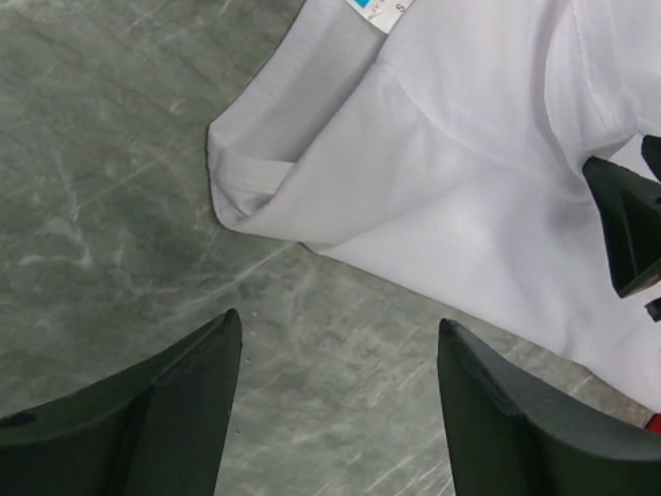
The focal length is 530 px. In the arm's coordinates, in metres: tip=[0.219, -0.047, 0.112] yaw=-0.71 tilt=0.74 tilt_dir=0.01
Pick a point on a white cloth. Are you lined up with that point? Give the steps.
White cloth: at (419, 153)
Spot straight below the gripper: (210, 223)
Gap right in the picture ~ 0.103 m
Gap up in the picture ~ 0.021 m
Picture right, in the arm's axes = (cos(yaw), sin(yaw)) = (cos(-0.71), sin(-0.71)) = (0.758, -0.652)
Picture up, in the arm's axes = (-sin(yaw), cos(yaw)) = (0.652, 0.758)
Move = gap right * picture right + gap up * picture up = 0.103 * (0.758, -0.652) + 0.021 * (0.652, 0.758) = (0.092, -0.051) m
New position = tip + move = (0.219, -0.047) + (0.092, -0.051) = (0.311, -0.098) m
Distance to move = sqrt(0.092**2 + (-0.051)**2) = 0.105 m
Lined up (within 0.02 m)? 0.105 >= 0.02, so no
